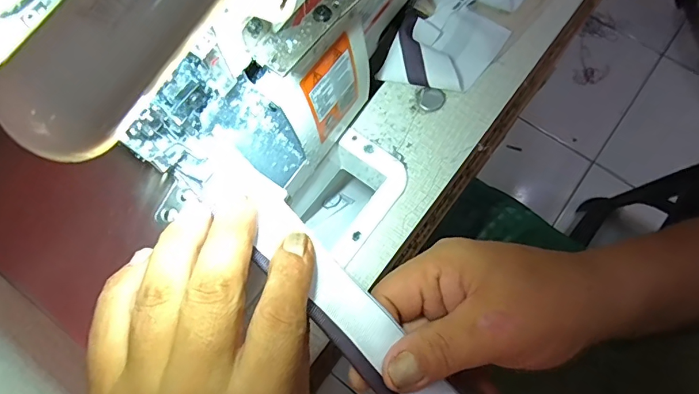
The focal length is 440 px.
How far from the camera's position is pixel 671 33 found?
128.4 cm

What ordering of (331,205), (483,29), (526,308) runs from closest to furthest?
(526,308)
(483,29)
(331,205)

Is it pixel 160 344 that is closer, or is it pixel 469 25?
pixel 160 344

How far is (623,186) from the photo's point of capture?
112.7 cm

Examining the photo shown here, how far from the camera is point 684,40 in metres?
1.271

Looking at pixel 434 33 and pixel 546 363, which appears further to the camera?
pixel 434 33

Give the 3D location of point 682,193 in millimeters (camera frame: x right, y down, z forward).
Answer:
(656, -7, 871)

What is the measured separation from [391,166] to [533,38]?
0.170 meters

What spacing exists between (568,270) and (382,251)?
0.425ft

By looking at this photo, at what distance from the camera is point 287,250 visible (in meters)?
0.209

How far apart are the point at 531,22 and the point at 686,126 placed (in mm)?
1119

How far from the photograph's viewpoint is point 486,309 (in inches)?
8.25

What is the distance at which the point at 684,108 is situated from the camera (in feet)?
3.967

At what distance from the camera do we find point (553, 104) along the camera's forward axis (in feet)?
3.902

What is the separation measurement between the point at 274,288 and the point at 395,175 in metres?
0.167

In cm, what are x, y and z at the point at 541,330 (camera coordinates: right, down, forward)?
(9.0, 6.3, 20.8)

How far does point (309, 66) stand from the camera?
0.814ft

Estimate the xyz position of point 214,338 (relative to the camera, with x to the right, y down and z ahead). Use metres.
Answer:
(-0.051, 0.053, 0.168)

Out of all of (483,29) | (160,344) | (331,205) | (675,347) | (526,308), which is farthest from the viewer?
(331,205)

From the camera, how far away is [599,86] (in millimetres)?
1236

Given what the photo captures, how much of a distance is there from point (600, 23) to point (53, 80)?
1.525 metres

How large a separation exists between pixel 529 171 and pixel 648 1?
676 millimetres

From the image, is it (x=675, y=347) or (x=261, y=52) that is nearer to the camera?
(x=261, y=52)
